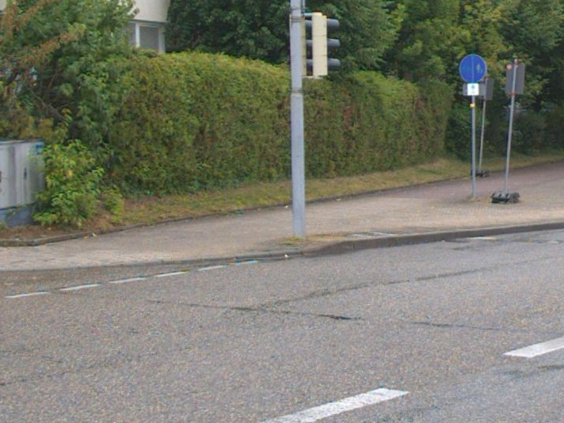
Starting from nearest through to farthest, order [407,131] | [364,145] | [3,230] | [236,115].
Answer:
[3,230]
[236,115]
[364,145]
[407,131]

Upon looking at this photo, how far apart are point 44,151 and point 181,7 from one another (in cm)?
1147

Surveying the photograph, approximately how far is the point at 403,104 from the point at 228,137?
10.6 meters

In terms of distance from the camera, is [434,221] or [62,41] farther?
[434,221]

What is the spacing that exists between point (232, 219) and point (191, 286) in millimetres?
7882

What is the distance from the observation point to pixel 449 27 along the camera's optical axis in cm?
3907

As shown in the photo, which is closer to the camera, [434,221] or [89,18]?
[89,18]

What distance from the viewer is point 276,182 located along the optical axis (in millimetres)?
26739

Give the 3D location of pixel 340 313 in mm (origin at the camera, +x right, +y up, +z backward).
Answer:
(515, -851, -11372)

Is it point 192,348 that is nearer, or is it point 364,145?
point 192,348

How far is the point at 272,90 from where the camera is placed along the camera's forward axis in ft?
85.2

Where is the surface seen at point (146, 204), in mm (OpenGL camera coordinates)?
(-2135, 109, -20934)

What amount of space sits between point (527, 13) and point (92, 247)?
95.2ft

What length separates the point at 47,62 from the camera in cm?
1925

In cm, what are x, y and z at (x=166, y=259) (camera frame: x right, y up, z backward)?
(-138, -55, -1609)

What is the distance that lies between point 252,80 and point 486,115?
21.8 m

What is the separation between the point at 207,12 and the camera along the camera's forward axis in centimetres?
2845

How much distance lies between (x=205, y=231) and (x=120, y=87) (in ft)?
7.95

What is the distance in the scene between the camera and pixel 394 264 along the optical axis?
15399mm

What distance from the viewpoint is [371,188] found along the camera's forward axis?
29.6m

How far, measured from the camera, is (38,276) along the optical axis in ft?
48.0

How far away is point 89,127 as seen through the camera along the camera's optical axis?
19.1 meters

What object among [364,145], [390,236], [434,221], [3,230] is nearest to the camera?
[3,230]
